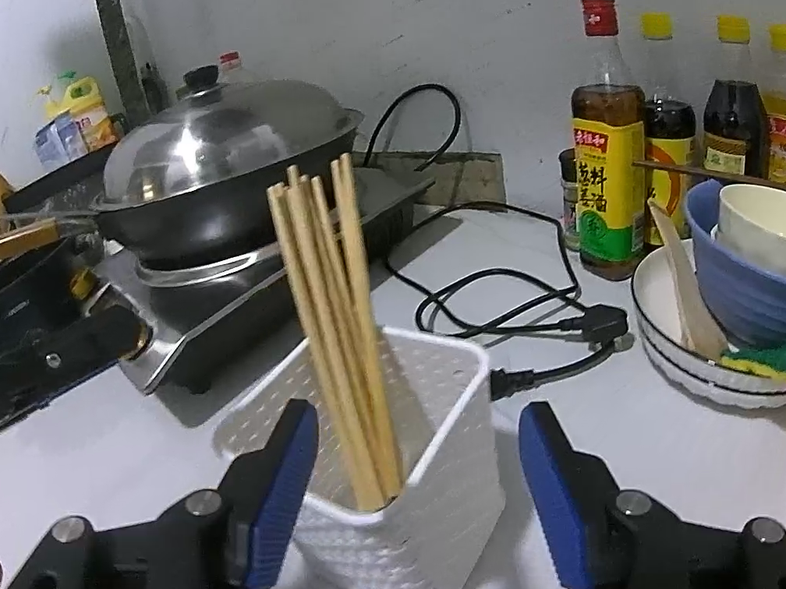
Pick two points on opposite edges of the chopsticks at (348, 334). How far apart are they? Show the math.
Real span: about 3.6 cm
Edge pixels: (308, 343), (378, 329)
Span in the image = sqrt((378 - 308)^2 + (343 - 329)^2) = 71 px
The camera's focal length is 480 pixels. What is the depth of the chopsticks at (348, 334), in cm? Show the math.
Distance from the camera = focal length * real span / span in the image = 480 * 3.6 / 71 = 24.3 cm
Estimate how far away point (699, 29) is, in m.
0.36
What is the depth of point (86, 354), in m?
0.14
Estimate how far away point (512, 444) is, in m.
0.30
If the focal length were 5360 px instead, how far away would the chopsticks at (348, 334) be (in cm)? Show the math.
Distance from the camera = focal length * real span / span in the image = 5360 * 3.6 / 71 = 271.8 cm
